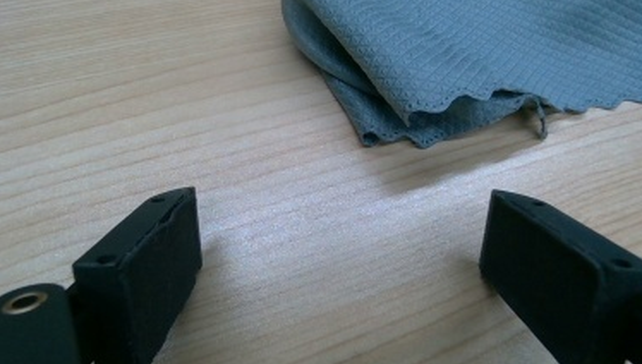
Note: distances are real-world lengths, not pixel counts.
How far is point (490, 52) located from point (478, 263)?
0.277 feet

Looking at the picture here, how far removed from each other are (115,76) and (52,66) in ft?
0.084

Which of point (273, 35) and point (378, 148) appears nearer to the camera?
point (378, 148)

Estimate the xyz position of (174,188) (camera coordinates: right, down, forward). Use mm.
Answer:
(-45, 2, 111)

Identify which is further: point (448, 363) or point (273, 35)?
point (273, 35)

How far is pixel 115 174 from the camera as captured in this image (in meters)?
0.113

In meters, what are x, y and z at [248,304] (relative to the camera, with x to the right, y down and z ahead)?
(-0.019, 0.032, 0.095)

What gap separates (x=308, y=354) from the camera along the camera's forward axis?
90mm

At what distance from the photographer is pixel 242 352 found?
0.089m

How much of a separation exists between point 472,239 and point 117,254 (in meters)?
0.090

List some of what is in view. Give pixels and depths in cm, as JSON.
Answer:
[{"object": "cloth", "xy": [491, 43], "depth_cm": 14.6}]

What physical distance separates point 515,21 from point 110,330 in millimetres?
171

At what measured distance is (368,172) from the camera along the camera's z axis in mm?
117

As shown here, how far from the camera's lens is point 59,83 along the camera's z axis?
0.429 ft

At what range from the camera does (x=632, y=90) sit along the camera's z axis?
139mm

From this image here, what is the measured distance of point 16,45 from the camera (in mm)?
140

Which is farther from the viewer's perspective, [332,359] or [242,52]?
[242,52]

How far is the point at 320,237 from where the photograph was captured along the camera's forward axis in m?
0.105
